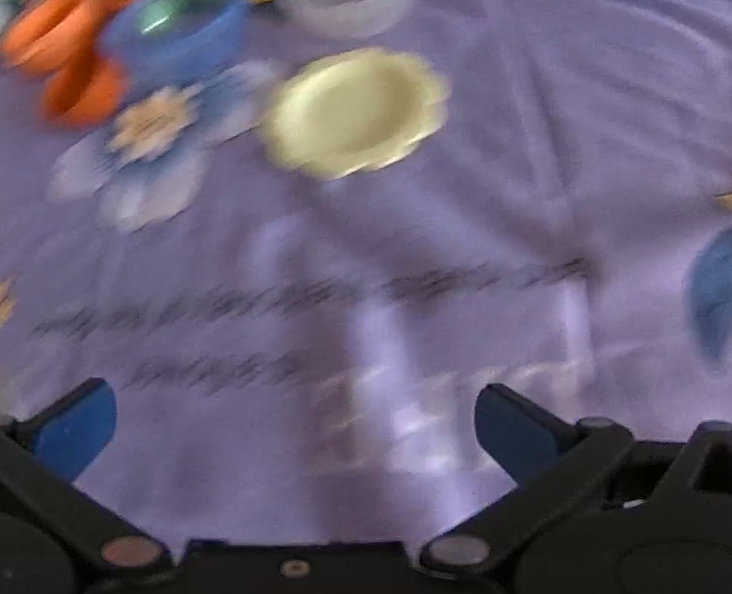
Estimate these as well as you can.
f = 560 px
**Tell me: point 557,43 or point 77,438, which is nearer the camera?
Options: point 77,438 | point 557,43**
point 77,438

**the depth at point 178,97?
Options: 24.2 cm | 17.0 cm | 34.4 cm**
34.4 cm

**farther from camera: point 575,127 than point 654,301?
Options: Yes | No**
Yes

**the depth at point 245,77?
Options: 52.9 cm | 33.8 cm**
33.8 cm

